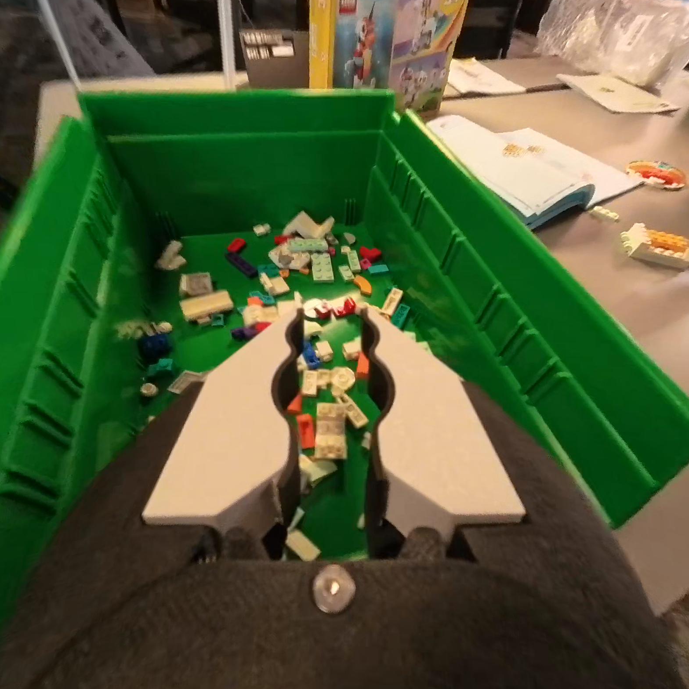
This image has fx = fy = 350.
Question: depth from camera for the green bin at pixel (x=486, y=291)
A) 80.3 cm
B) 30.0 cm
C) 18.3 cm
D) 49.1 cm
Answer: C) 18.3 cm

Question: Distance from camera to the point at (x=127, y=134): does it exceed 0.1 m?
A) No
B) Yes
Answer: B) Yes

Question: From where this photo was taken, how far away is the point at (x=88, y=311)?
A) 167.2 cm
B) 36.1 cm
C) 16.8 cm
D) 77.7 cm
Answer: C) 16.8 cm

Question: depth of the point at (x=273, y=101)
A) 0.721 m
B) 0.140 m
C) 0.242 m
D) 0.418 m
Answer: C) 0.242 m

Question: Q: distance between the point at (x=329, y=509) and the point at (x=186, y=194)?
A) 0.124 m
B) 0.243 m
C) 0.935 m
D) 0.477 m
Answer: B) 0.243 m

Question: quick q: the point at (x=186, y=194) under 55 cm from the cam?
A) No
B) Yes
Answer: B) Yes

